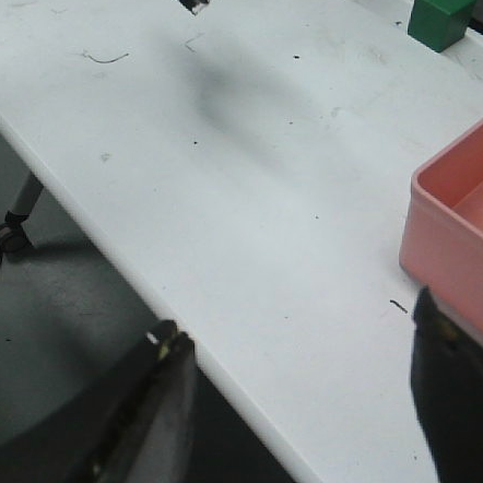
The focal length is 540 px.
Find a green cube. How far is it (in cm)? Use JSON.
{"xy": [442, 12], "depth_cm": 57.0}
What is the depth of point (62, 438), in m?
0.07
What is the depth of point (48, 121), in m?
0.51
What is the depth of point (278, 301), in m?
0.41
